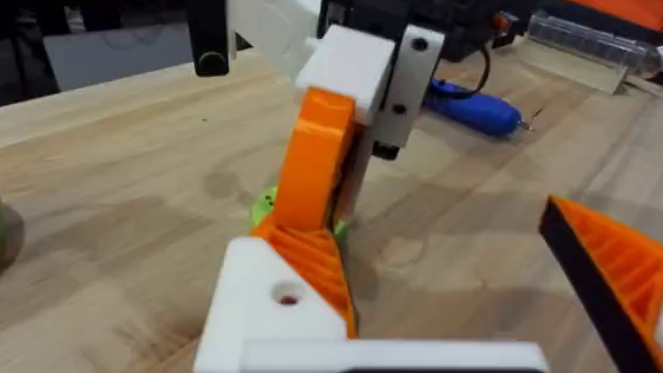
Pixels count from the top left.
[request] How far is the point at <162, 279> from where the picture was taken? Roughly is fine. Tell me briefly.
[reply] Roughly 35 cm from the viewpoint.
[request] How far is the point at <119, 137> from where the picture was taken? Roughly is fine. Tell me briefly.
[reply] Roughly 49 cm from the viewpoint.
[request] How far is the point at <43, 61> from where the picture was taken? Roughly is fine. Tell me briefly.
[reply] Roughly 225 cm from the viewpoint.
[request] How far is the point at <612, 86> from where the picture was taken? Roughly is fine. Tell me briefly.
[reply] Roughly 74 cm from the viewpoint.
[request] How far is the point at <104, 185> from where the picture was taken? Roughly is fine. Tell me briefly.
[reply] Roughly 43 cm from the viewpoint.
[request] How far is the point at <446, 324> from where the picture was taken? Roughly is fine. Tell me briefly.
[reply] Roughly 34 cm from the viewpoint.
